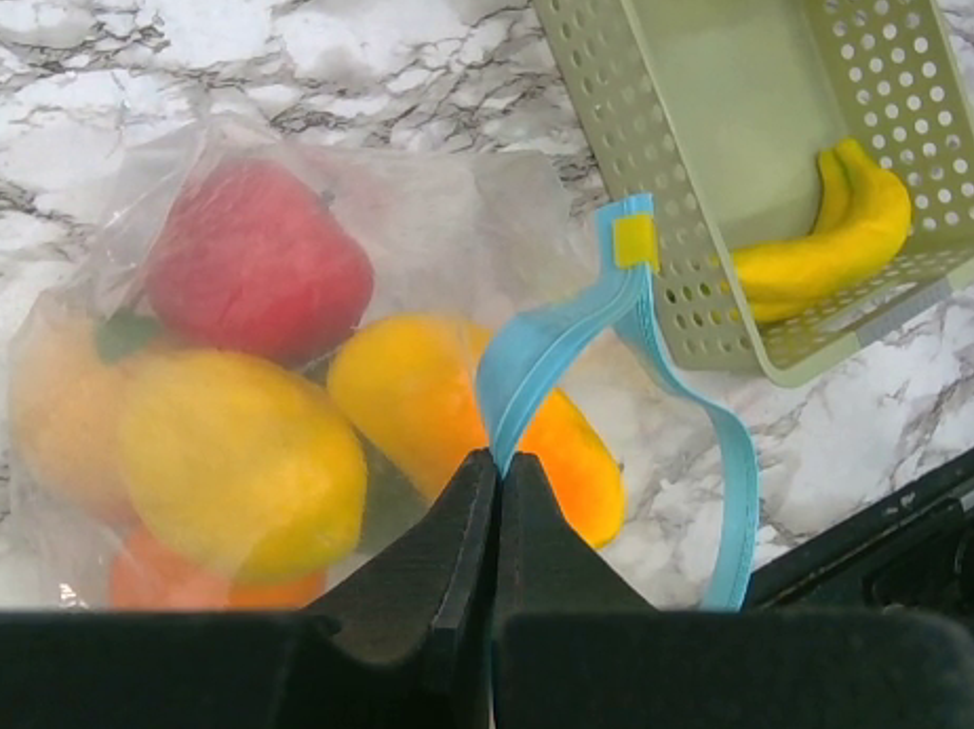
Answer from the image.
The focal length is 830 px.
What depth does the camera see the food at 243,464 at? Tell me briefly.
Around 24.6 cm.
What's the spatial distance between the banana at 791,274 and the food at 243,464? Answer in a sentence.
They're about 29.7 cm apart.
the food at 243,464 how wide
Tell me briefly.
Looks like 7.7 cm.
